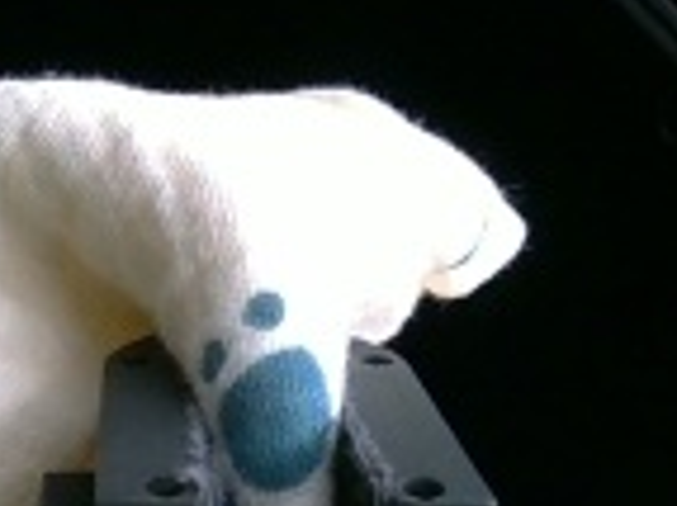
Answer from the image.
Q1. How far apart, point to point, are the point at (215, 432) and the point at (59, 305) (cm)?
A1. approx 2.9 centimeters

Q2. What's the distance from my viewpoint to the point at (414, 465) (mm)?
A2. Maybe 82 millimeters.

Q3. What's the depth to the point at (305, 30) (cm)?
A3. 144.3 centimeters.

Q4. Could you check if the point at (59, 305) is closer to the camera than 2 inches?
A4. no

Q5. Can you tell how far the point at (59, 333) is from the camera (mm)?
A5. 107 millimeters.

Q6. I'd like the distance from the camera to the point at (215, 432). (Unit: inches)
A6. Maybe 3.5 inches.

